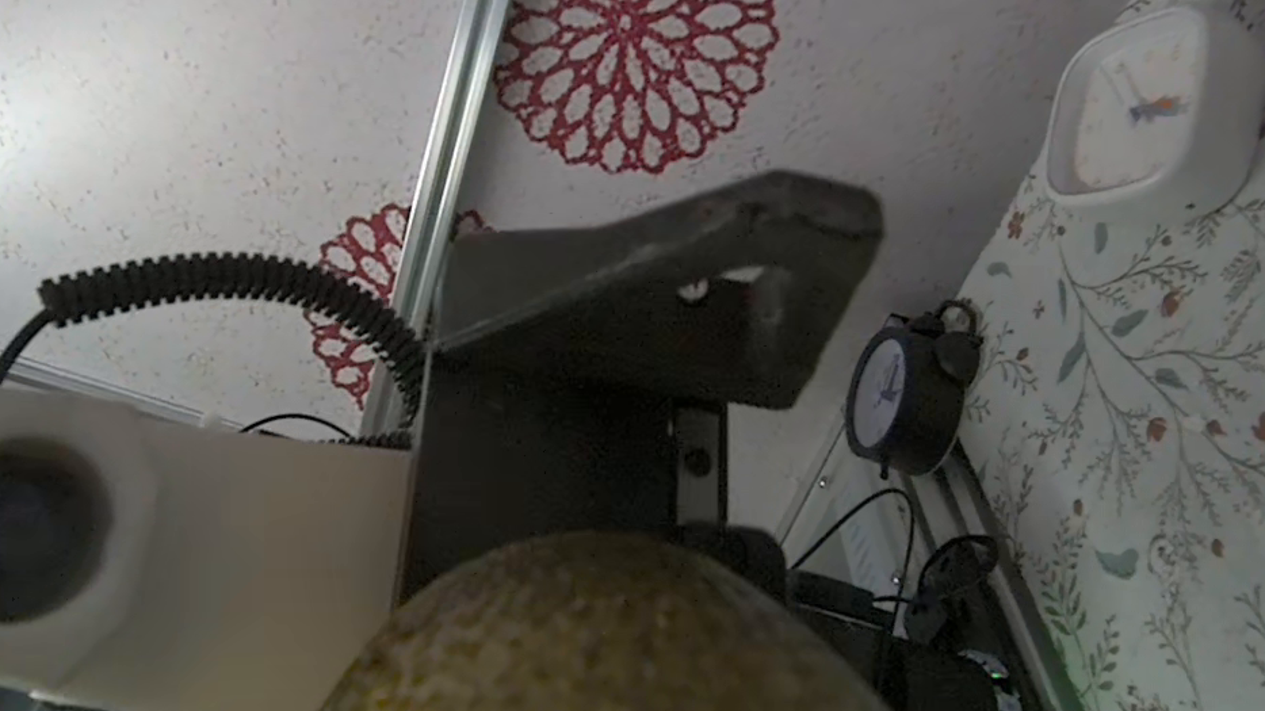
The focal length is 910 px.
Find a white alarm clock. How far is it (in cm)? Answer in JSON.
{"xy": [1157, 103], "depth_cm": 42.5}
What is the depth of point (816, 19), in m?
0.615
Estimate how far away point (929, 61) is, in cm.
62.2
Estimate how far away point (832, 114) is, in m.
0.642
